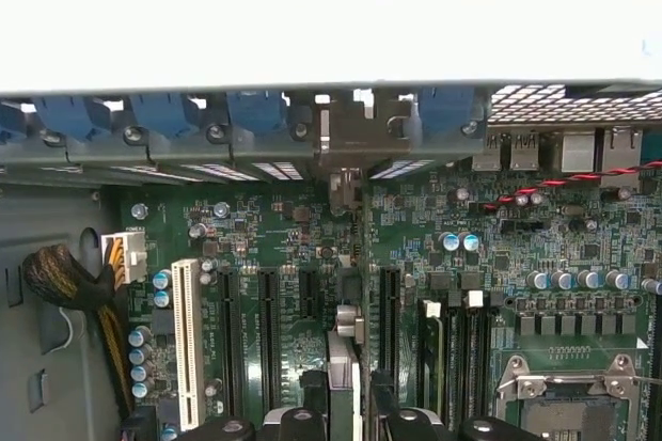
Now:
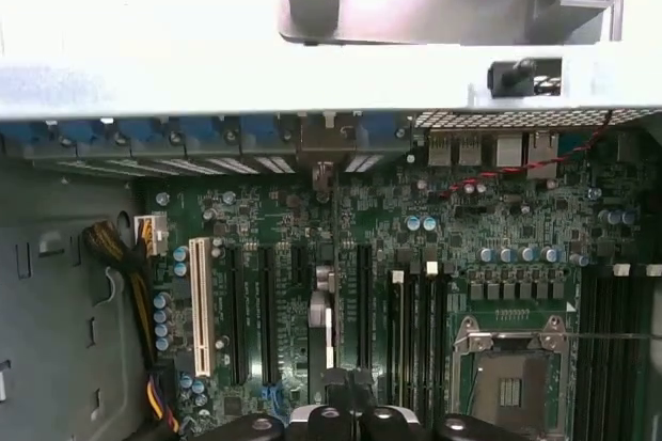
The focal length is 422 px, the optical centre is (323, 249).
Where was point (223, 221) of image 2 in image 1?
[215, 239]
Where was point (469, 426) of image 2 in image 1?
on the gripper
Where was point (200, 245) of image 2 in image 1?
[185, 269]
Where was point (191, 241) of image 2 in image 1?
[174, 265]
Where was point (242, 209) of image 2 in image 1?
[239, 224]
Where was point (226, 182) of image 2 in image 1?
[219, 190]
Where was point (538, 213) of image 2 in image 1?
[604, 228]
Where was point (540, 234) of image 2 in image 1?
[606, 254]
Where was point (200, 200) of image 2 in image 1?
[186, 213]
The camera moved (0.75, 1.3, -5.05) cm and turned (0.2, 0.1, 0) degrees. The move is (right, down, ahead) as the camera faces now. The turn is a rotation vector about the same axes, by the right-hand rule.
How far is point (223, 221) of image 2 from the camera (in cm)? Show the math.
Match in image 1: (215, 239)
Lens distortion: small
Corrected for the turn = (215, 239) rotated by (-0.2, -0.1, 0) degrees = (214, 240)
Parallax in y = 240 − 221 = 19 px
Pixels from centre = 240 − 249 = -9 px
Depth = (focal length × move down − pixels from centre × move ahead) ÷ parallax = (422 × 1.3 − (-9) × (-5.05)) ÷ 19 = (548.6 − 45.45) ÷ 19 = 503.15 ÷ 19 = 26.5 cm
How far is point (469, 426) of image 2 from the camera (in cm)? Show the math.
Match in image 1: it moves with the camera, so can't triangulate
Estimated depth ≈ 9.9 cm
